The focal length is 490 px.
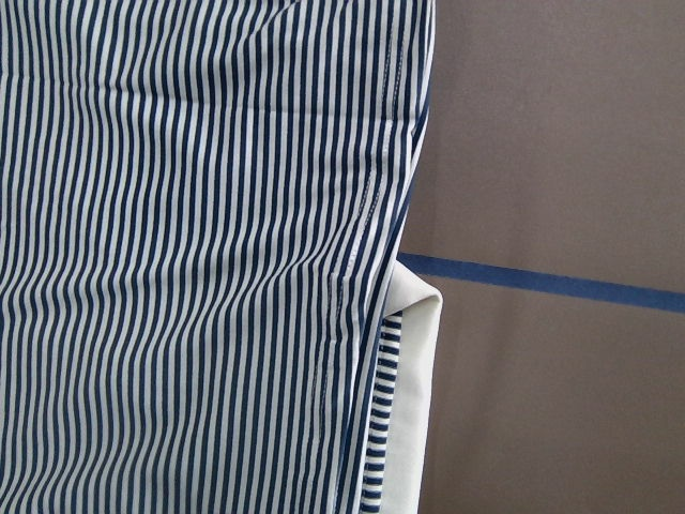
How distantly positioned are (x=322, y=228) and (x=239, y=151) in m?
0.060

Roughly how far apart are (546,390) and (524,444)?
0.099 ft

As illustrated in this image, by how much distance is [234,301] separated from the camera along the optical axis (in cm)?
25.6

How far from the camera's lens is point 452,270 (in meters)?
0.258

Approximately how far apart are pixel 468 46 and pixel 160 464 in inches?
10.63

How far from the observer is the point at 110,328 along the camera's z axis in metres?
0.264

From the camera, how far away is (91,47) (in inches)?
10.49

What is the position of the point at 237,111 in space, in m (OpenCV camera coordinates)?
(-0.056, -0.075, 0.259)

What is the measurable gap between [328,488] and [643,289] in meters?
0.187

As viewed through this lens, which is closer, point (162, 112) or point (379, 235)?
point (379, 235)

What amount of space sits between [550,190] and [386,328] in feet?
0.363

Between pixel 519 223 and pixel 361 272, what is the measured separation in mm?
89

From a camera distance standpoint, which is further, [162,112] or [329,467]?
[162,112]

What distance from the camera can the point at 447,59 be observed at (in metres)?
0.262

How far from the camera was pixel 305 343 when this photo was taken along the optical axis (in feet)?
0.819

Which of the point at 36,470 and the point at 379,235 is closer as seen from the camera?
the point at 379,235

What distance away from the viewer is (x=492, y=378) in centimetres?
25.5

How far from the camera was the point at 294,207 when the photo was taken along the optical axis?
25.7cm

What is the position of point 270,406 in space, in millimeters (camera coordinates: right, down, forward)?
(-37, 76, 251)

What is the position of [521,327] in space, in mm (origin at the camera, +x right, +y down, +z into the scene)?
(92, 37, 255)

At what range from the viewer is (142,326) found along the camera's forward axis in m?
0.263
